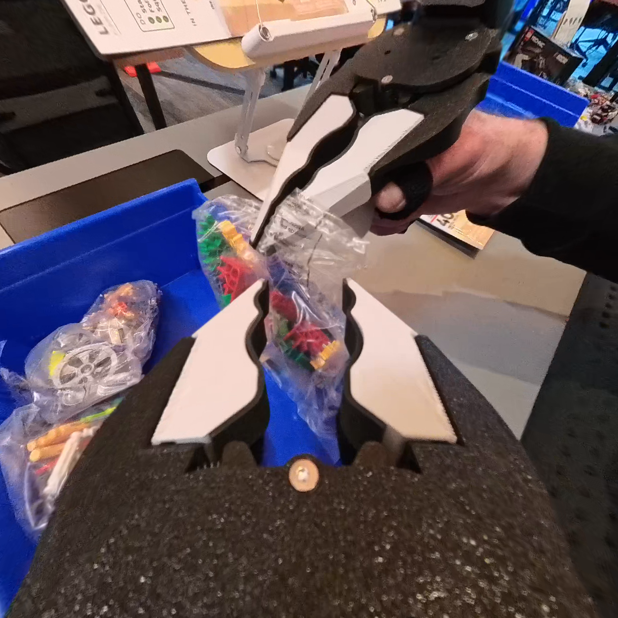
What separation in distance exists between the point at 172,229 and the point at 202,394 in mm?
242

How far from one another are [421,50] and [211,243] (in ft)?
0.50

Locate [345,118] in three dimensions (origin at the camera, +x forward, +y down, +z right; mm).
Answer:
(143, -105, 20)

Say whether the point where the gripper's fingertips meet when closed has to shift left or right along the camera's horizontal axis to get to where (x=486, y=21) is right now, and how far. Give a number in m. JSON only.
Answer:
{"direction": "right", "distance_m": 0.091}

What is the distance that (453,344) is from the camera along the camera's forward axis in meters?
0.31

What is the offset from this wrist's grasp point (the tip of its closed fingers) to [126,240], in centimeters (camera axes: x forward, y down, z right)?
(8.4, -4.7, -16.6)

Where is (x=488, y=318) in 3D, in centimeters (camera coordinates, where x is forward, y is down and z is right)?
(34.0, 1.2, 23.5)

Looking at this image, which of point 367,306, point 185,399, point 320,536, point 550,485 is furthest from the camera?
point 550,485

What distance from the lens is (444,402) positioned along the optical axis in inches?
2.74

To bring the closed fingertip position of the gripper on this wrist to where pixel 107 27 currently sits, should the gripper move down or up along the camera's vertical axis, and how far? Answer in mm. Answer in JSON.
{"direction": "up", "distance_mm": 198}

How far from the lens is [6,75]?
2.546 feet

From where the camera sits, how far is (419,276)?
36.0 cm

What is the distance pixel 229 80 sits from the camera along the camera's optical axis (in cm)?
257.7

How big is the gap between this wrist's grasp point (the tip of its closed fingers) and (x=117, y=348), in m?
0.16

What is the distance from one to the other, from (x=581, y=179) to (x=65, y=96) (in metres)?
1.44

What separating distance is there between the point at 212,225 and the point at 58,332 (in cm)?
15.9

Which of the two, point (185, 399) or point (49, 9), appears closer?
point (185, 399)

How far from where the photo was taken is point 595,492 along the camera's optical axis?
23.3 cm

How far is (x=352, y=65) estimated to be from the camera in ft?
0.50

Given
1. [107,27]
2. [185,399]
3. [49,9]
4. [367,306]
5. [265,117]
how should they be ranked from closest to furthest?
[185,399] → [367,306] → [107,27] → [265,117] → [49,9]

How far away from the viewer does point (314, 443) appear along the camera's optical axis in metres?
0.24

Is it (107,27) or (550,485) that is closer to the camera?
(107,27)

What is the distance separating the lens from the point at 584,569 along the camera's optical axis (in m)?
0.20

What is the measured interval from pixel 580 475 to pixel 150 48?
1.740 ft

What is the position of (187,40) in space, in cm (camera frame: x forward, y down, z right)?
(22.9, -23.8, -10.7)

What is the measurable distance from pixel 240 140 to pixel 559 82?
1816mm

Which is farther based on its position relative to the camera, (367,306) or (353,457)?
(353,457)
